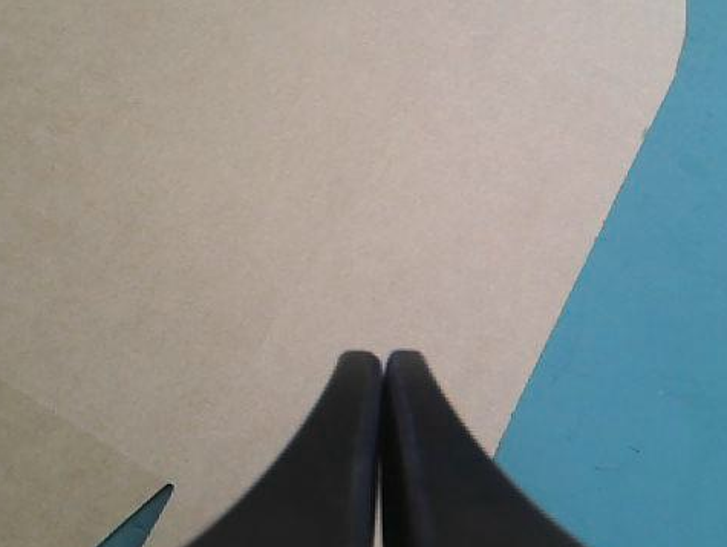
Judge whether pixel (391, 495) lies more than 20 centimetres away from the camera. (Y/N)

N.

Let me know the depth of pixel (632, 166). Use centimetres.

34.9 centimetres.

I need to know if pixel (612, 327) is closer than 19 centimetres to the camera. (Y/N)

N.

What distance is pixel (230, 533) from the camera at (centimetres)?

7.3 centimetres.

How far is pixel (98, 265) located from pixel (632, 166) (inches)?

9.4 inches.

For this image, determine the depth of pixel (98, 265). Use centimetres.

29.8 centimetres.

